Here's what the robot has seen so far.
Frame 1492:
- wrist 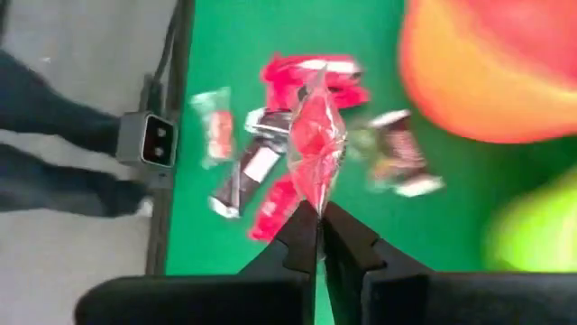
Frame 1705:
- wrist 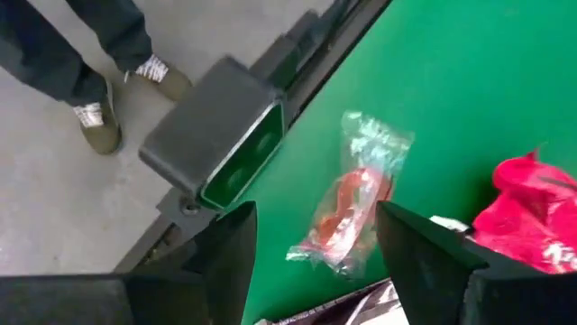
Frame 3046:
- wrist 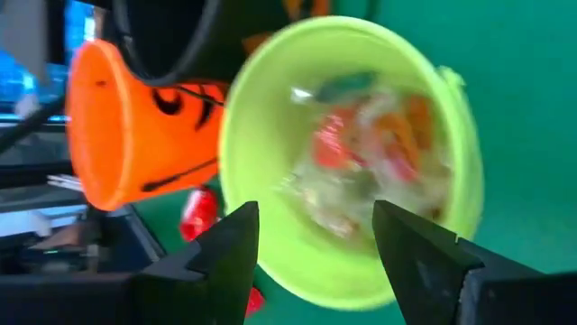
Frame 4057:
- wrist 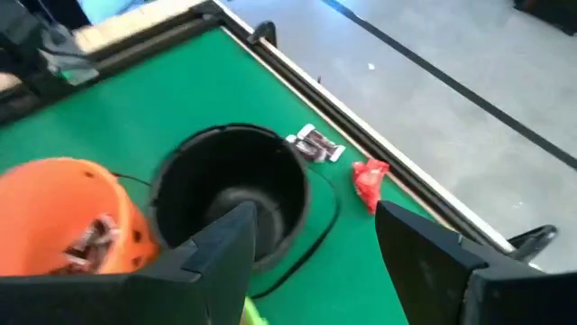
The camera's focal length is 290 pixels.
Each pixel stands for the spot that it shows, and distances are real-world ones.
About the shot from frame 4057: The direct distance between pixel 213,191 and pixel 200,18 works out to 454mm.
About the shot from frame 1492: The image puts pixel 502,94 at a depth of 146mm.
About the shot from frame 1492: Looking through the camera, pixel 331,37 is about 287mm away.
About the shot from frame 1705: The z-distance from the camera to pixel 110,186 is 714mm.
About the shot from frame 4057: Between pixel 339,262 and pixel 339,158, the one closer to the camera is pixel 339,262.
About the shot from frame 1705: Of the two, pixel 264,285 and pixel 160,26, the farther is pixel 160,26.
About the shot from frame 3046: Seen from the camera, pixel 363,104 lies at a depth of 170mm.
